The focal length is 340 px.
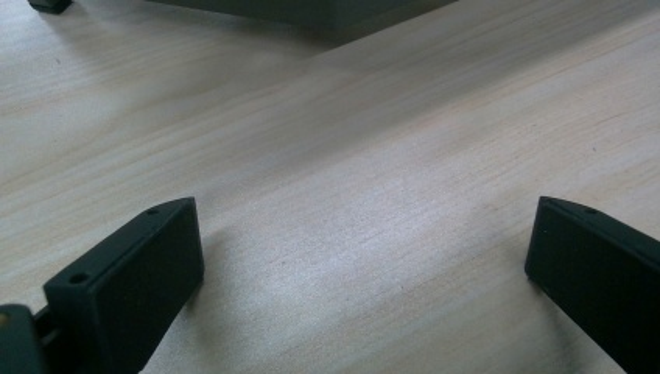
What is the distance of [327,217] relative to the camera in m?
0.089

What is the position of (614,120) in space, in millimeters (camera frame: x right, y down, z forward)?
(89, -21, 104)

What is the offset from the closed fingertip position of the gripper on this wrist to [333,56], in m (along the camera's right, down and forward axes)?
(-0.008, -0.052, 0.002)

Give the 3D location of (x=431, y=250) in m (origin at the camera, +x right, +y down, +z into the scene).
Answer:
(0.026, 0.016, 0.085)

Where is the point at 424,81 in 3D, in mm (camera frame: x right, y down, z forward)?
(31, -35, 111)

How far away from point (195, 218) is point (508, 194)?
8.1 cm

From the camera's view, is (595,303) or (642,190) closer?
(595,303)

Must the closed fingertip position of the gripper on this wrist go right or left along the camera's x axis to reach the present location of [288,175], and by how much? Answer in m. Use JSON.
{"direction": "left", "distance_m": 0.021}

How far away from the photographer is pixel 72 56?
0.378ft

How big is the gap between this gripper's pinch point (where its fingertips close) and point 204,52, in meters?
0.076

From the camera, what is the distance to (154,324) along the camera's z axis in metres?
0.062

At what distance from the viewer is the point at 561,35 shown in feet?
0.398

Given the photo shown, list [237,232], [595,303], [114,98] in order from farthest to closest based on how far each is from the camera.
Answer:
[114,98], [237,232], [595,303]

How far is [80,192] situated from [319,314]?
0.073m

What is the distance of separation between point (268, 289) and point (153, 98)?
0.072 metres

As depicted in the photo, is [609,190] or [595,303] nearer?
[595,303]

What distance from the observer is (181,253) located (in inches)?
2.74

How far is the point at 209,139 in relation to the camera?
0.100 meters

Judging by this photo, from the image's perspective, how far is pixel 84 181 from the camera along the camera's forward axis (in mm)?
93

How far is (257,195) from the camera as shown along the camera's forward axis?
0.092 m

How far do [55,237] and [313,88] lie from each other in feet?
0.271

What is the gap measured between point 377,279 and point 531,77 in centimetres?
8.7

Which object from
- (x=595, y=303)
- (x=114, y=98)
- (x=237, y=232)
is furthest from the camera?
(x=114, y=98)

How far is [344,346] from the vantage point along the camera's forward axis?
2.96 inches

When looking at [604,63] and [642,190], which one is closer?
[642,190]

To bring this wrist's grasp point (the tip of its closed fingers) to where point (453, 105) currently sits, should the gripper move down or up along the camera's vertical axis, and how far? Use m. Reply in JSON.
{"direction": "up", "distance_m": 0.033}

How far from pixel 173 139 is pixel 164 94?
19 mm
